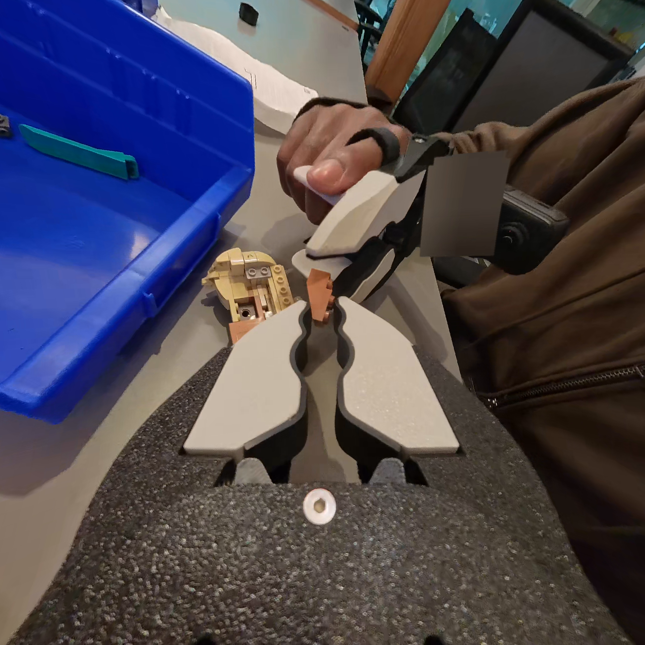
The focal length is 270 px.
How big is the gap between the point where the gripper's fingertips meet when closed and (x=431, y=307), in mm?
203

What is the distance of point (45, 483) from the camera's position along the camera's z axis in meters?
0.123

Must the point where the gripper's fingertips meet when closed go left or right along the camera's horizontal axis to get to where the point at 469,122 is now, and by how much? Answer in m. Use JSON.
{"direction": "right", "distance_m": 0.382}

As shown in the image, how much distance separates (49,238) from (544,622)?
0.883 feet

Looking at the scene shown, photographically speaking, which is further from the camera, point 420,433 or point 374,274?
point 374,274

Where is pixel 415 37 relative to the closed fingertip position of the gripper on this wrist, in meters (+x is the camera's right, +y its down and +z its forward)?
(0.421, -1.281, 1.079)

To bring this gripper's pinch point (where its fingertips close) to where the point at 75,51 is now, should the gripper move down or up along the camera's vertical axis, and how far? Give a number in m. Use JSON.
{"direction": "up", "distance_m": 0.172}

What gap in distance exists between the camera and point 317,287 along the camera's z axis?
0.422ft

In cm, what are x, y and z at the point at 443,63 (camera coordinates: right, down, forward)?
(54.1, -115.3, 120.7)

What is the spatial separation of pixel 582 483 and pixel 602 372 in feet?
0.283

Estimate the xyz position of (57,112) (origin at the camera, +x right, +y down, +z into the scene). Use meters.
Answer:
(-0.206, -0.163, 0.210)

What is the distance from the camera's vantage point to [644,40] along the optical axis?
9.957 feet

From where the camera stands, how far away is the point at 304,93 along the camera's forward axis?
433 millimetres

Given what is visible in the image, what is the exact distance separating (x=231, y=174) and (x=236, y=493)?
21.7cm

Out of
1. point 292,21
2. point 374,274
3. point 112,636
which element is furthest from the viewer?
point 292,21

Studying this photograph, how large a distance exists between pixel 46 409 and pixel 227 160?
0.638ft

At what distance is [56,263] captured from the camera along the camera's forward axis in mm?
171

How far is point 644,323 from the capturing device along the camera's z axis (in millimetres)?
196

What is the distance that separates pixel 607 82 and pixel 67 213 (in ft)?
3.090

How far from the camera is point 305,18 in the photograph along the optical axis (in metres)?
1.008

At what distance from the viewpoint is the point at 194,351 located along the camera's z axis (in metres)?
0.179

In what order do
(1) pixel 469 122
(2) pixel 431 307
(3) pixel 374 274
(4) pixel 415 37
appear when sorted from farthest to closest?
(4) pixel 415 37
(1) pixel 469 122
(2) pixel 431 307
(3) pixel 374 274

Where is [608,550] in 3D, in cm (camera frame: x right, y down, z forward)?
(20.5, 16.4, 19.4)

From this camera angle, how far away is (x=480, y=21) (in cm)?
288.0

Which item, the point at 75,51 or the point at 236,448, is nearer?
the point at 236,448

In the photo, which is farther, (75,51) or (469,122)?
(469,122)
